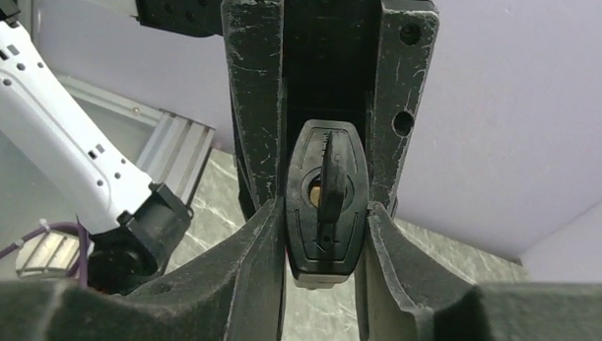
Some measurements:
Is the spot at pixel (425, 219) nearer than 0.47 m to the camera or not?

no

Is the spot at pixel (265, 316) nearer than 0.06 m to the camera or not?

no

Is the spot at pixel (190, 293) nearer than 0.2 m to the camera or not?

yes

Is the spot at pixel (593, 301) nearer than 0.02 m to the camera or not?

no

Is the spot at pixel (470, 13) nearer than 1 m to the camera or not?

yes

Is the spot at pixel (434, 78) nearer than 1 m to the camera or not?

yes

